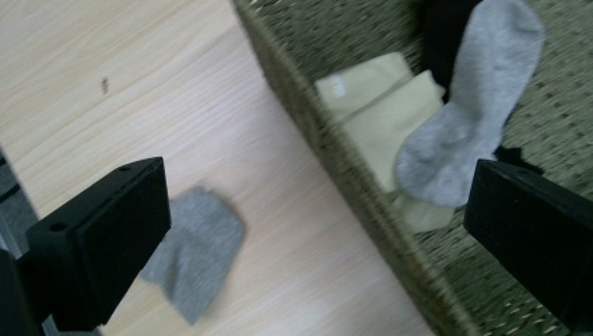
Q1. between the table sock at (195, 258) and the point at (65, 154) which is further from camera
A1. The point at (65, 154).

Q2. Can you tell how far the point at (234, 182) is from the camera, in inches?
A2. 10.3 in.

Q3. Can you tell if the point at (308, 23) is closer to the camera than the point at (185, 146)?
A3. Yes.

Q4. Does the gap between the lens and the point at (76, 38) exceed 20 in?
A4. No.

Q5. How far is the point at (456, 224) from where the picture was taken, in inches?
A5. 9.5 in.

